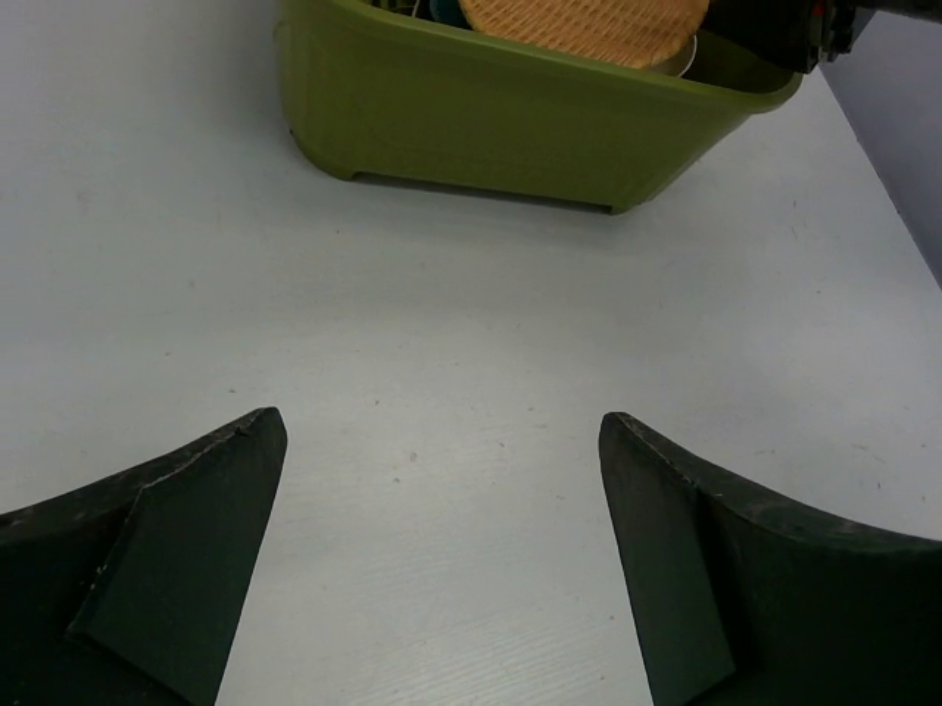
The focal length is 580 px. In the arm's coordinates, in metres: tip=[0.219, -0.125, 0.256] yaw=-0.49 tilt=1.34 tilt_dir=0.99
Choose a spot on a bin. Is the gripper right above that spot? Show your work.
Bin: at (390, 94)
Going straight down, the gripper lands at: (324, 541)
Offset right in the image ≈ 0.001 m
Offset up in the image ≈ 0.253 m
Image right, in the arm's axes = (cos(yaw), sin(yaw)) = (cos(-0.49), sin(-0.49)) = (0.882, -0.471)
Image up, in the arm's axes = (-sin(yaw), cos(yaw)) = (0.471, 0.882)
Move = offset right × image right + offset up × image up = 0.001 × (0.882, -0.471) + 0.253 × (0.471, 0.882) = (0.120, 0.223) m
New position = tip + move = (0.219, -0.125) + (0.120, 0.223) = (0.339, 0.098) m
Distance to move = √(0.120² + 0.223²) = 0.253 m
Lined up (within 0.02 m)? 0.253 ≥ 0.02, so no
